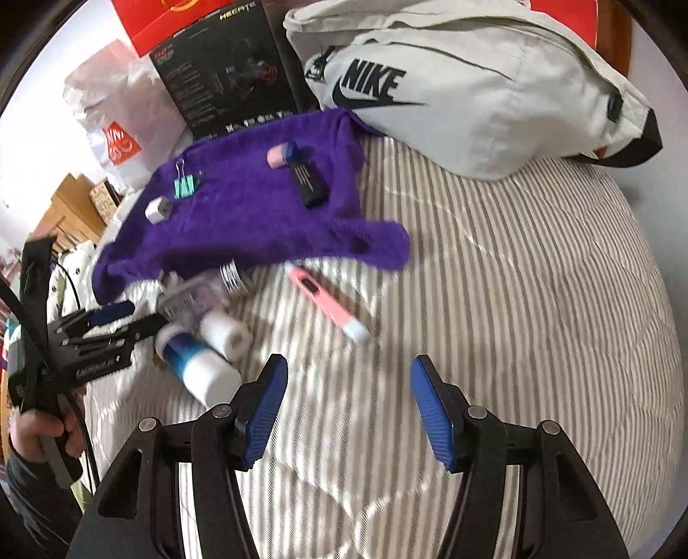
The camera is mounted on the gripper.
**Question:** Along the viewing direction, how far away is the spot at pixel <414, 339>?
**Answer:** Close to 0.171 meters.

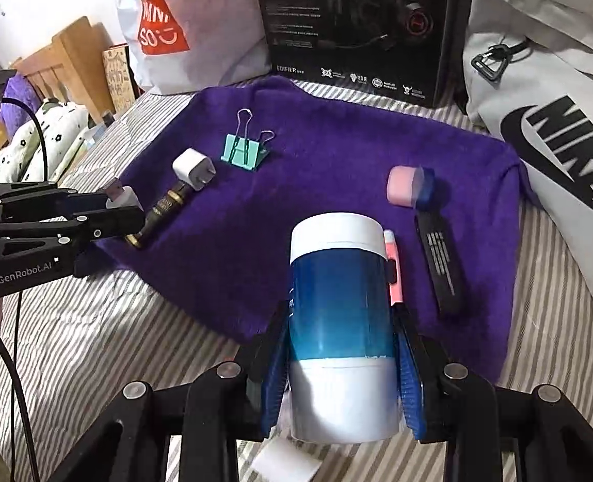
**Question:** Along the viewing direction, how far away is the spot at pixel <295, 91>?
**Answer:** Close to 0.300 meters.

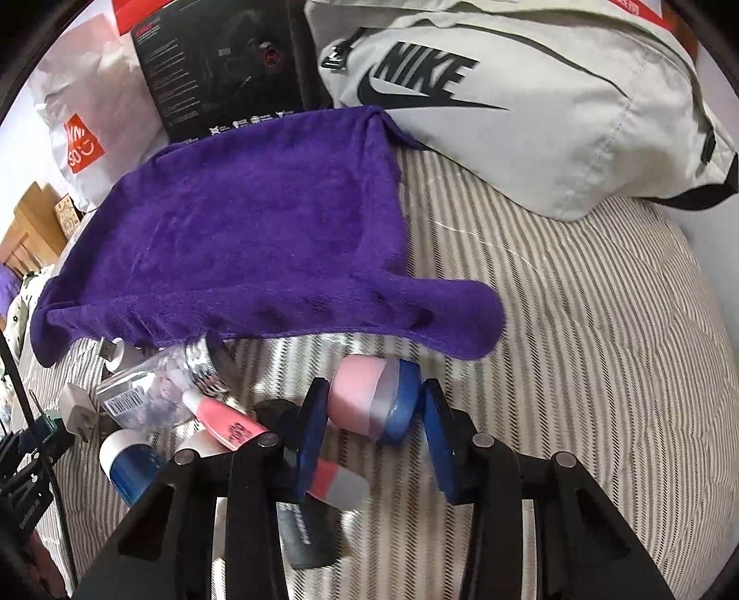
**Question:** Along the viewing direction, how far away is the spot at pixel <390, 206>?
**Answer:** Close to 0.137 meters.

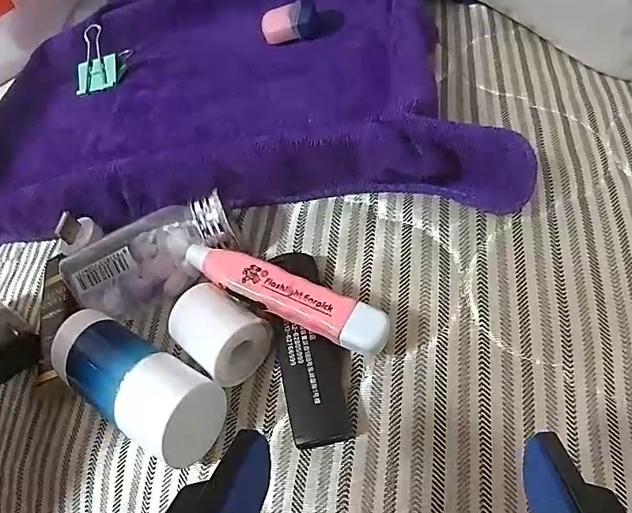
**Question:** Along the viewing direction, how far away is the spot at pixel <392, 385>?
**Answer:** Close to 0.172 meters.

